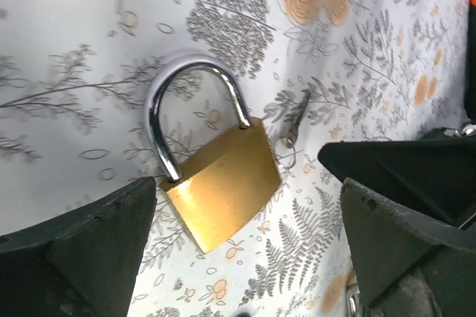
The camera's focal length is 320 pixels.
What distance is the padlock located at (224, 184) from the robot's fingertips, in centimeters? 2
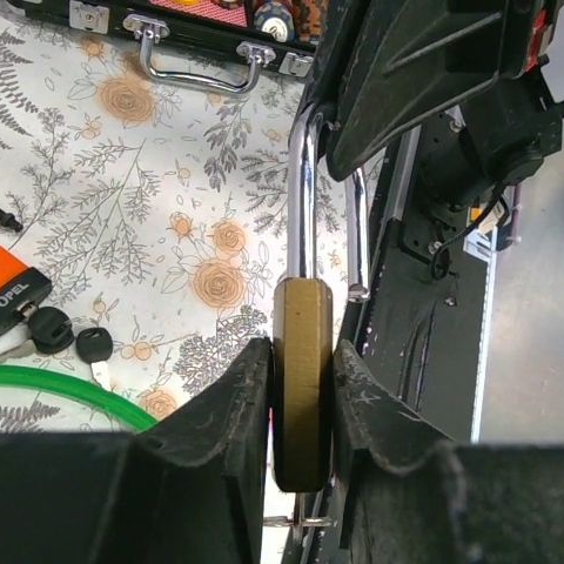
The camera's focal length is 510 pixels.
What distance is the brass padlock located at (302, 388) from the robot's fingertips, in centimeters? 3
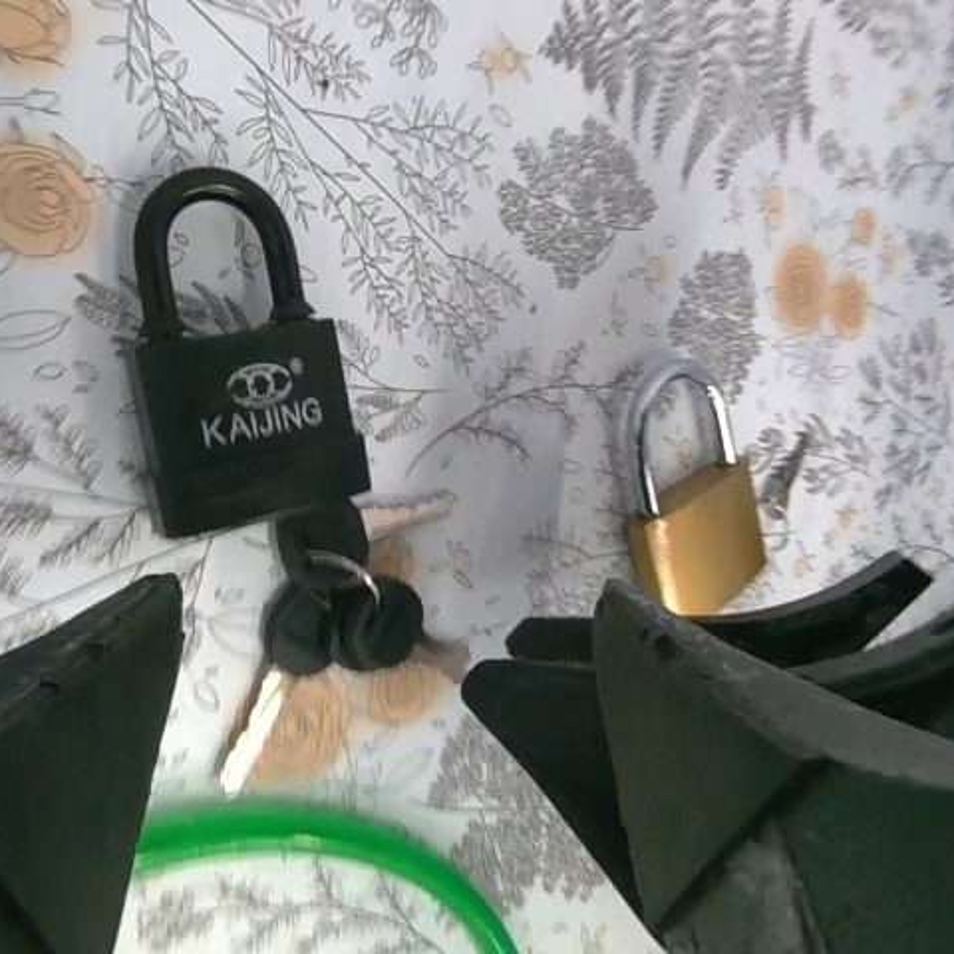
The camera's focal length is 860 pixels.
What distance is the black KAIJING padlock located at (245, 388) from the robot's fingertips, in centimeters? 8
